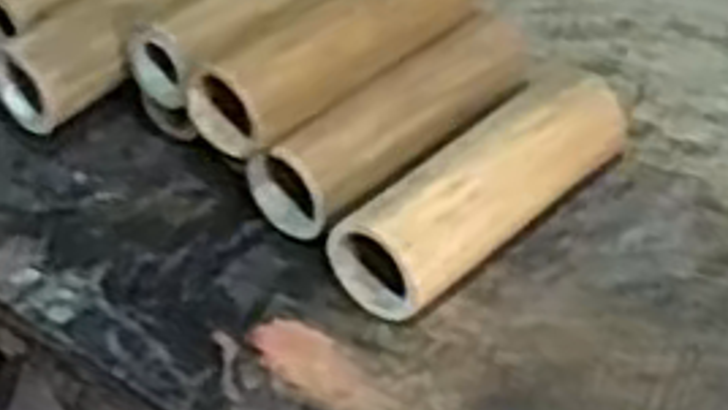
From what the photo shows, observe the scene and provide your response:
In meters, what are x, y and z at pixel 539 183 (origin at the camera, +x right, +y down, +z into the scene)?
(0.091, -0.011, 0.883)

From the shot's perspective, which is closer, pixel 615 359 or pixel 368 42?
pixel 615 359

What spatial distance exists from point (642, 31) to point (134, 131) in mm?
322

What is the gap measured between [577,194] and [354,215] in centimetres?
14.7

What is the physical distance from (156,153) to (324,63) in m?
0.132

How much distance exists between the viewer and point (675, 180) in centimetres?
94.8

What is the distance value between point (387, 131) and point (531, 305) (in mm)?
126

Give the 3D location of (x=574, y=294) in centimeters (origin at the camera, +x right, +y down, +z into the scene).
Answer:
(10.8, 4.6, 87.2)

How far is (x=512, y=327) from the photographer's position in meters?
0.852

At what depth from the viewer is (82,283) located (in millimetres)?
883

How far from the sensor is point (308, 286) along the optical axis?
0.880m

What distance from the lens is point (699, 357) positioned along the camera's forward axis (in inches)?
32.74

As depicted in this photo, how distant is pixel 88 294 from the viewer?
2.877 feet

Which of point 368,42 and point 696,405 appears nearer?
point 696,405

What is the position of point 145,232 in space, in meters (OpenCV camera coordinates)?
(-0.118, 0.015, 0.915)

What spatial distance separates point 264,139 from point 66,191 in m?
0.141

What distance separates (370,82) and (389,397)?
0.613ft

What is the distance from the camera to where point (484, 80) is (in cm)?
94.9

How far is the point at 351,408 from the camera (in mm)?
810

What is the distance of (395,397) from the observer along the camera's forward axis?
2.677ft
